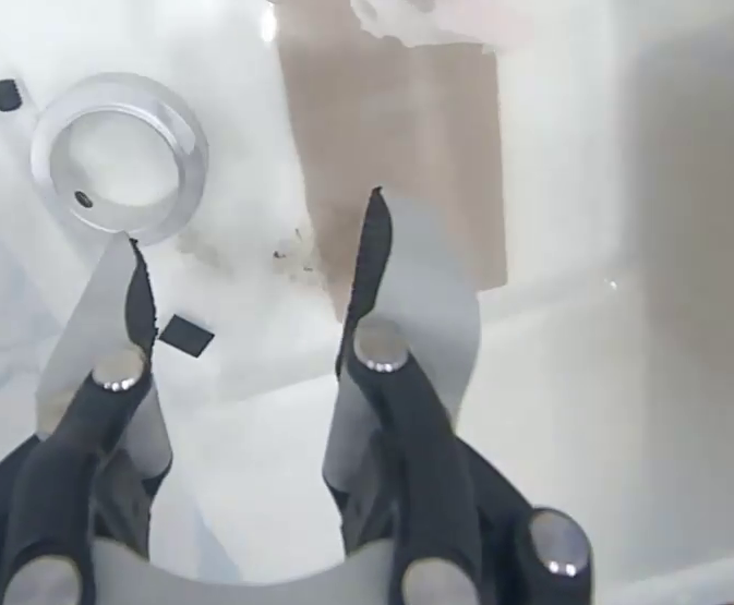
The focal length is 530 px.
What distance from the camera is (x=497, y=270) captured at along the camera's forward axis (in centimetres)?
19.5

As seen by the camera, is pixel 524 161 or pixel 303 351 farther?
pixel 303 351

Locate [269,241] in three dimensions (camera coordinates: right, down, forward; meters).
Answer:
(-0.031, -0.020, 0.169)

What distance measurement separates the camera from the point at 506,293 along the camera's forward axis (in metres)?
0.20

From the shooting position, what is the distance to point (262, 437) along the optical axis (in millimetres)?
223

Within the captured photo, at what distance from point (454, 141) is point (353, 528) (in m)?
0.12

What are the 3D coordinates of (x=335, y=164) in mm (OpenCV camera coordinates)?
(-9, -42, 158)

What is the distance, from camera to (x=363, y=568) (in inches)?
2.62

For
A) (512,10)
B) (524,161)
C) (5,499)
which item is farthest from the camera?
(524,161)

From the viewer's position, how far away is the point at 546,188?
0.18 m

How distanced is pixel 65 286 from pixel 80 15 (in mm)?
88

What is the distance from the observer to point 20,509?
0.06m

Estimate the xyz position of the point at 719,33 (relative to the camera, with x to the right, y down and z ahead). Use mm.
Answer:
(102, -78, 161)

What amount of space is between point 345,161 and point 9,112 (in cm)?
10.0

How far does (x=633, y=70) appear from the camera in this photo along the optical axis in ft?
0.53

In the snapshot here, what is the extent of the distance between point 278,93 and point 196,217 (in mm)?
46

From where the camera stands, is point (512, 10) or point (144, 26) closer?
point (144, 26)

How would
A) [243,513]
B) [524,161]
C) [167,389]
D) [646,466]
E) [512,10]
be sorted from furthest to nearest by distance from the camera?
1. [646,466]
2. [243,513]
3. [167,389]
4. [524,161]
5. [512,10]

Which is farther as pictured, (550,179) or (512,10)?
(550,179)

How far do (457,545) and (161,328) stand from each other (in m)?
0.14

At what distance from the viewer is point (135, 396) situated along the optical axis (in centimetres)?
7.9

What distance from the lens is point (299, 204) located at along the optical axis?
6.44 inches
